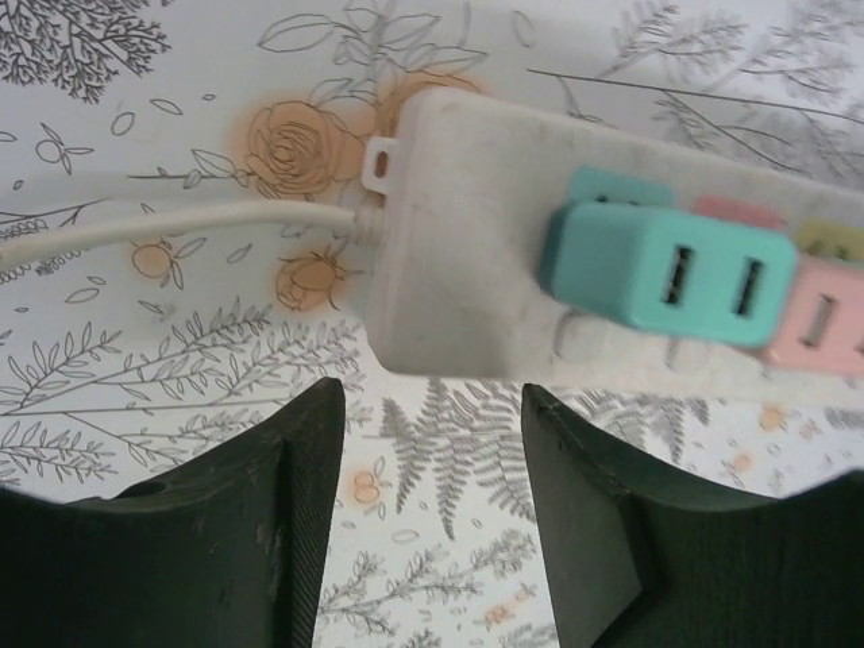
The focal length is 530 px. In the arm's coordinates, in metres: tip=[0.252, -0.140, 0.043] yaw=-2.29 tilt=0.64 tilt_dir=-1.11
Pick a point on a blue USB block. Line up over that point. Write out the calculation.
Blue USB block: pixel (677, 273)
Where the gripper would land: (427, 385)
Gap right in the picture ≈ 0.044 m
Gap up in the picture ≈ 0.039 m
Picture right, in the arm's axes = (cos(yaw), sin(yaw)) = (cos(-2.29), sin(-2.29)) = (-0.659, -0.752)
Picture up, in the arm's axes = (-sin(yaw), cos(yaw)) = (0.752, -0.659)
Move = gap right × picture right + gap up × picture up = 0.044 × (-0.659, -0.752) + 0.039 × (0.752, -0.659) = (0.000, -0.059) m
New position = tip + move = (0.252, -0.140) + (0.000, -0.059) = (0.252, -0.199) m
Length of the move = √(0.000² + (-0.059)²) = 0.059 m
Lined up to begin with (within 0.02 m)? 0.059 ≥ 0.02, so no
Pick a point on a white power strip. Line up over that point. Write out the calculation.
White power strip: pixel (481, 168)
Where the gripper would land: (427, 385)
Gap right in the picture ≈ 0.015 m
Gap up in the picture ≈ 0.061 m
Picture right, in the arm's axes = (cos(yaw), sin(yaw)) = (cos(-2.29), sin(-2.29)) = (-0.659, -0.752)
Picture up, in the arm's axes = (-sin(yaw), cos(yaw)) = (0.752, -0.659)
Move = gap right × picture right + gap up × picture up = 0.015 × (-0.659, -0.752) + 0.061 × (0.752, -0.659) = (0.036, -0.051) m
New position = tip + move = (0.252, -0.140) + (0.036, -0.051) = (0.288, -0.191) m
Length of the move = √(0.036² + (-0.051)²) = 0.062 m
Lined up to begin with (within 0.02 m)? 0.062 ≥ 0.02, so no
